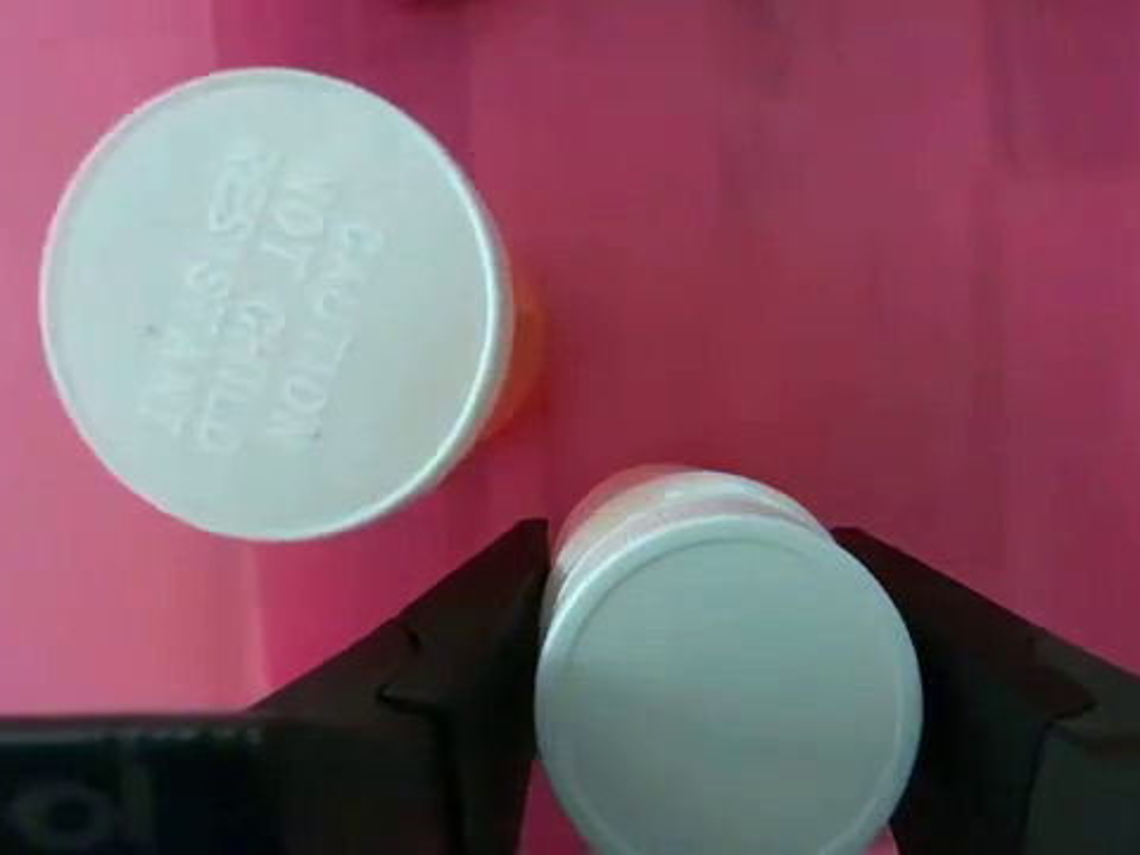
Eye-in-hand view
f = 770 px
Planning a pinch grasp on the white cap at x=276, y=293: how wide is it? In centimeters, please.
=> That'd be about 5 cm.
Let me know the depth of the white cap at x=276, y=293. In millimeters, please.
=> About 73 mm.
